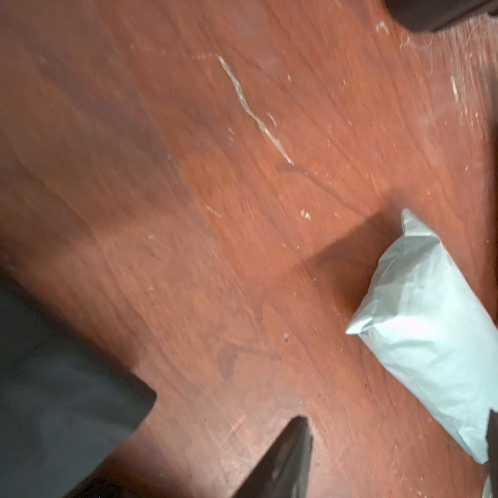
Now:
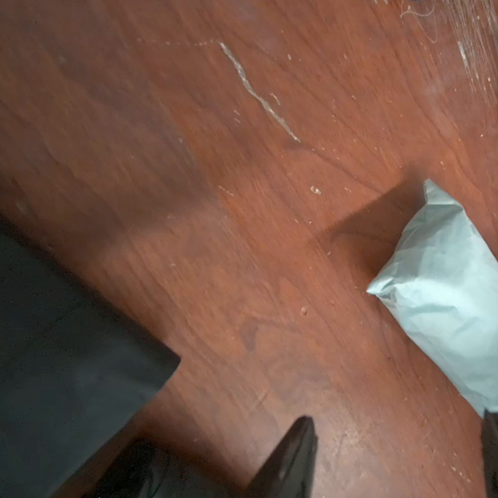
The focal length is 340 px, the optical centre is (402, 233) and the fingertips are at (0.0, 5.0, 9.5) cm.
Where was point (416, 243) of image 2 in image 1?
[395, 278]
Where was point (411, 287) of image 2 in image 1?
[390, 325]
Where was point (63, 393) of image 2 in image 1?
[25, 437]
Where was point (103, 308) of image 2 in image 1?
[75, 340]
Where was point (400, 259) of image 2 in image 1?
[379, 296]
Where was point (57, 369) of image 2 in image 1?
[20, 411]
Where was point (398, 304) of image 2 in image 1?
[376, 340]
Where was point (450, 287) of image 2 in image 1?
[427, 322]
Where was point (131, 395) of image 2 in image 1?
[102, 438]
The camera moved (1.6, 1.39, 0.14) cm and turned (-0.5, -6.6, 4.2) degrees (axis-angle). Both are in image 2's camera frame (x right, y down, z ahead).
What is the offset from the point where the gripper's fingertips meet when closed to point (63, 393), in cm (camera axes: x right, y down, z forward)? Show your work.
Same point in image 1: (25, 437)
Lens distortion: small
With the camera's turn undone = (25, 437) rotated by (0.5, 6.6, -4.2) degrees = (118, 434)
Disparity in x = 118 - 63 = 55 px
Pixels from centre = 118 - 402 = -284 px
Depth = (focal length * move right - pixels from centre * move ahead) / disparity = (340 * 1.6 - (-284) * 0.14) / 55 = (544 - (-39.76)) / 55 = 583.76 / 55 = 10.6 cm
Right of the camera ≈ -10.6 cm
Down from the camera ≈ 4.7 cm
Offset = (right, down, depth) - fingertips = (-10.6, 4.7, 10.6) - (0.0, 5.0, 9.5) = (-10.6, -0.3, 1.1) cm
Would the fingertips close on that exact spot? no
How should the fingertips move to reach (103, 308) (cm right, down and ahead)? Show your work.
Same point in image 1: (75, 340)
Lens distortion: small
With the camera's turn undone = (75, 340) rotated by (0.5, 6.6, -4.2) degrees = (151, 347)
Disparity in x = 151 - 103 = 48 px
Pixels from centre = 151 - 402 = -251 px
Depth = (focal length * move right - pixels from centre * move ahead) / disparity = (340 * 1.6 - (-251) * 0.14) / 48 = (544 - (-35.14)) / 48 = 579.14 / 48 = 12.1 cm
Right of the camera ≈ -10.7 cm
Down from the camera ≈ 2.5 cm
Offset = (right, down, depth) - fingertips = (-10.7, 2.5, 12.1) - (0.0, 5.0, 9.5) = (-10.7, -2.5, 2.6) cm
Would the fingertips close on that exact spot? no
